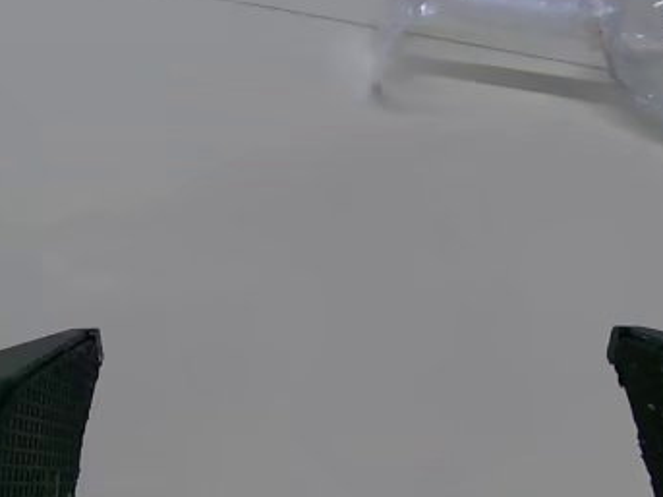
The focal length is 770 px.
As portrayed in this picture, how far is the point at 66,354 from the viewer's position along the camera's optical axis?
0.284 feet

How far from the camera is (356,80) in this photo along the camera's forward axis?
289 mm

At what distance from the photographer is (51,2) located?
0.303 metres

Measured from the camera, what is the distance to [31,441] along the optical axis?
0.075m

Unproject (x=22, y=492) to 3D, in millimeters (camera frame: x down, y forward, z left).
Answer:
(23, 71, 30)

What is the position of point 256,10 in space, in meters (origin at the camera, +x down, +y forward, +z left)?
(-0.097, 0.319, 0.031)

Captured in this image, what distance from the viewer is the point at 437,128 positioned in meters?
0.271

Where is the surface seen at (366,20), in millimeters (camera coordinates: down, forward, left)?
(-93, 322, -14)

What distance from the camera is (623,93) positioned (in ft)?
0.979

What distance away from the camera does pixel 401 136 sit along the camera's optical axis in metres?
0.265

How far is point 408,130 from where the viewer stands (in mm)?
269

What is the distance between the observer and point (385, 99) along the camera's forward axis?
28.0 cm

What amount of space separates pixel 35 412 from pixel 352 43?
254 millimetres
